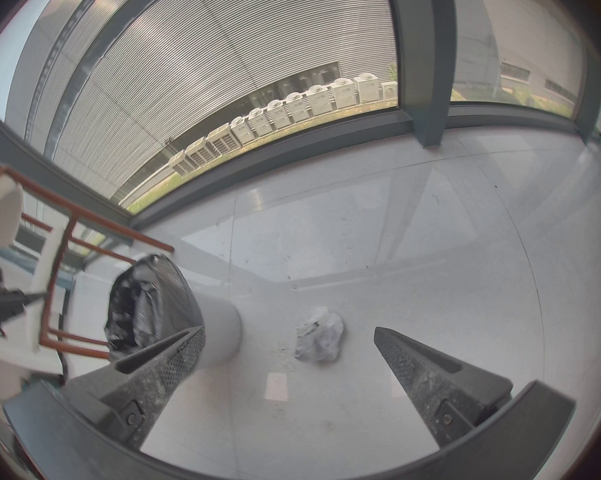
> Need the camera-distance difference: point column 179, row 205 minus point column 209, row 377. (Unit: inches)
12.2 inches farther.
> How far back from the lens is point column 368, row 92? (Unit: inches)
17.3 inches.
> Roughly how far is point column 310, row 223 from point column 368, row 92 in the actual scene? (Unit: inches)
17.8 inches or so.
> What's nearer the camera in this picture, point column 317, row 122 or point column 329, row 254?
Point column 329, row 254 is in front.
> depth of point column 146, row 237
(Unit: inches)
Approximately 19.9 inches.
